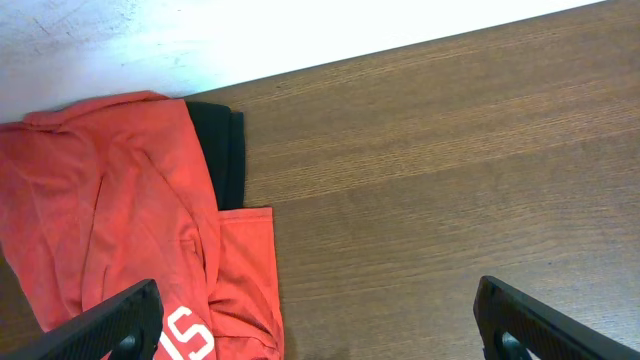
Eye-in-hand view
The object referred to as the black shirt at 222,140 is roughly 12 centimeters long.
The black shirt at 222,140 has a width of 4 centimeters.
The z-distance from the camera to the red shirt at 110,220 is 34 centimeters.
